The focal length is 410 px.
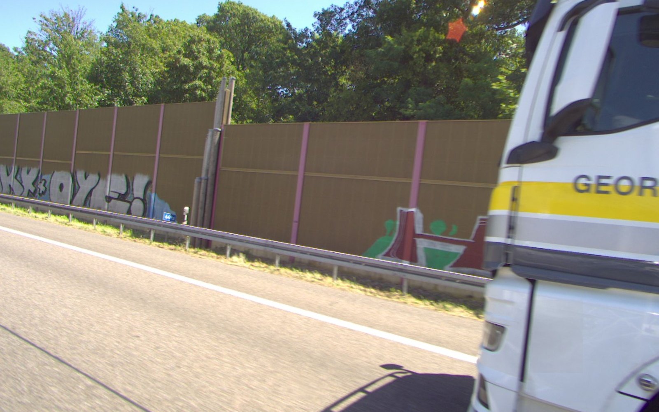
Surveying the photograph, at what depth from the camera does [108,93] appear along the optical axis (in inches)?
1266

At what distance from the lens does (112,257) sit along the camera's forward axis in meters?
9.94

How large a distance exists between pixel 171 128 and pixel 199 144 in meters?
2.24

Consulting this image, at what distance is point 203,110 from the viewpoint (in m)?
18.7

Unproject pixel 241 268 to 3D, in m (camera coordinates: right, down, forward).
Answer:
(-2.40, 1.66, 11.12)

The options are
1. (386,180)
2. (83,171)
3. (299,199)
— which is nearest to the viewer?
(386,180)

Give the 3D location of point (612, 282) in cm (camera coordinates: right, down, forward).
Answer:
(159, 41, 223)

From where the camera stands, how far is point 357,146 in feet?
40.8

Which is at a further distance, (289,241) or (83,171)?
(83,171)

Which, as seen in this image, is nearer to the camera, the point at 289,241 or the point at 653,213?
the point at 653,213

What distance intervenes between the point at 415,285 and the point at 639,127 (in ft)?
30.2

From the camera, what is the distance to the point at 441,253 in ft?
35.5

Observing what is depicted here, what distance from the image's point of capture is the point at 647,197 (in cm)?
217

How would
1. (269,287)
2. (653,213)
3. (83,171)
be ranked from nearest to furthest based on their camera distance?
(653,213), (269,287), (83,171)

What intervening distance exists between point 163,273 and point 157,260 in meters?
2.14

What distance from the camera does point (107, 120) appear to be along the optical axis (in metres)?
22.8

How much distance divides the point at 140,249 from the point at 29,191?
20735mm

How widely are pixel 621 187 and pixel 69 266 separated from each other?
8978 mm

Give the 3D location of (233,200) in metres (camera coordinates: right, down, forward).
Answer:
(-3.55, -0.19, 15.15)

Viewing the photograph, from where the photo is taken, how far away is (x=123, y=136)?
21.9 metres

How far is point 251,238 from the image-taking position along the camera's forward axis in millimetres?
14560

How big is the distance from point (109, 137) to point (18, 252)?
15129 millimetres
